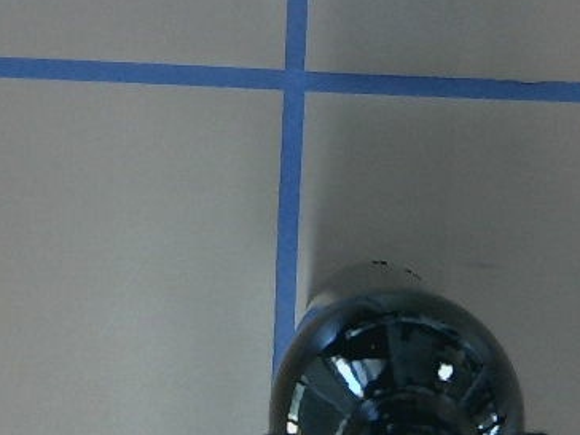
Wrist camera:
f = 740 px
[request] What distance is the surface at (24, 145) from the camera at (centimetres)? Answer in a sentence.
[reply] In this image, the depth of the surface at (24, 145) is roughly 36.3 cm.
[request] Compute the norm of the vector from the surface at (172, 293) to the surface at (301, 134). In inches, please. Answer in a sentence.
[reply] The direct distance between the surface at (172, 293) and the surface at (301, 134) works out to 3.9 in.
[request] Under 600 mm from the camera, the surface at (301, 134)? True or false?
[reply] True
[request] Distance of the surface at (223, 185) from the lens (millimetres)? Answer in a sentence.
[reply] Seen from the camera, the surface at (223, 185) lies at a depth of 358 mm.
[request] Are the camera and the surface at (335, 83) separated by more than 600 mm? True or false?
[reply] False
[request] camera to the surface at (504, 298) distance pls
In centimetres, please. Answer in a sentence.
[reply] The surface at (504, 298) lies at roughly 35.1 cm from the camera.
